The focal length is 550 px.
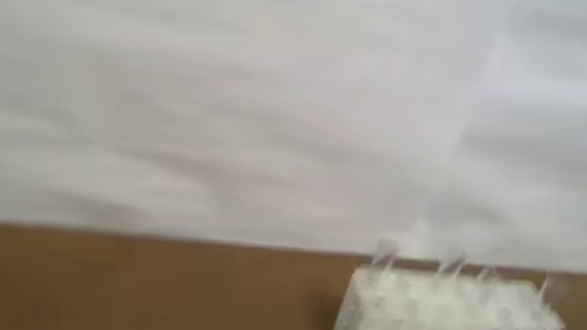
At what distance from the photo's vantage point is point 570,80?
586 mm

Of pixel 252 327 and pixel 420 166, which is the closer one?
pixel 252 327

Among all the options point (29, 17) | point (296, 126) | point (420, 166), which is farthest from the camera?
point (420, 166)

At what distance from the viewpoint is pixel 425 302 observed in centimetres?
48.2

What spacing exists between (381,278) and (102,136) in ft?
1.006

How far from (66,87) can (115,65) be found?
0.055 meters

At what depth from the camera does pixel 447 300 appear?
48.9 centimetres

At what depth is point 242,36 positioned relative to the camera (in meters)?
0.512

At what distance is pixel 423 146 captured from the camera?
60.4 cm

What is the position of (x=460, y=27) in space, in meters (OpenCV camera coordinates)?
(0.157, -0.130, 0.540)

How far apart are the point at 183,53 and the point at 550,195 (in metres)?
0.448

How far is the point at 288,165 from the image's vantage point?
0.593 m

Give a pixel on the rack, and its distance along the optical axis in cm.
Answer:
[444, 329], 48.0 cm

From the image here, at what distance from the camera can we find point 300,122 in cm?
56.8

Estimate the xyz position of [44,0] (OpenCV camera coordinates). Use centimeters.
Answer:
(-22.2, -14.7, 47.0)

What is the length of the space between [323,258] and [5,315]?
34.7cm

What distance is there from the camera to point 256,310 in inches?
21.83

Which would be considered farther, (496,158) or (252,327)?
(496,158)
